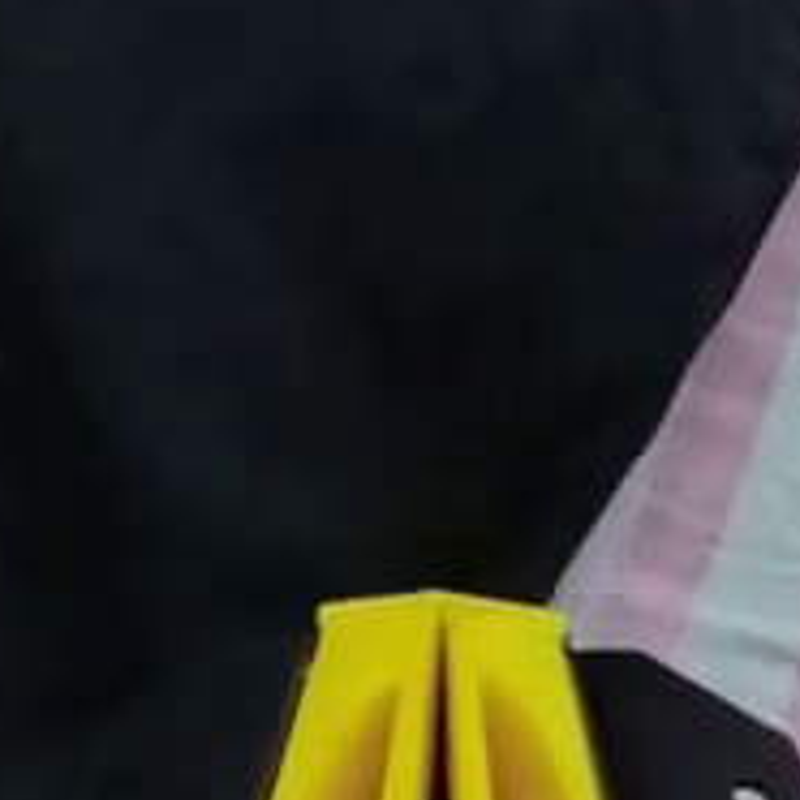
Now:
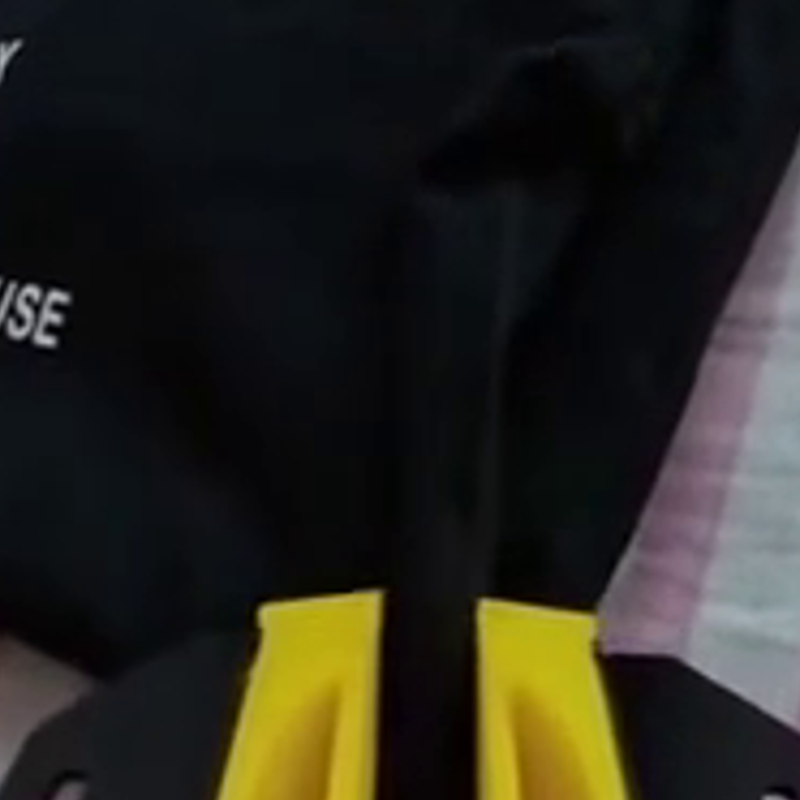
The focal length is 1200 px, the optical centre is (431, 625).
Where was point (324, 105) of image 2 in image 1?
[211, 226]
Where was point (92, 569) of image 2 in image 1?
out of view
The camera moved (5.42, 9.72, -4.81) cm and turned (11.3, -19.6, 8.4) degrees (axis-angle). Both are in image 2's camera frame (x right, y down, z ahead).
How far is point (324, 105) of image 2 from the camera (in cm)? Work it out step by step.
Same point in image 1: (211, 226)
Lens distortion: too large to triangulate
Depth: about 27.6 cm
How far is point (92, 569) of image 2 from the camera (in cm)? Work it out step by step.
Same point in image 1: out of view, so can't triangulate
Depth: about 27.4 cm
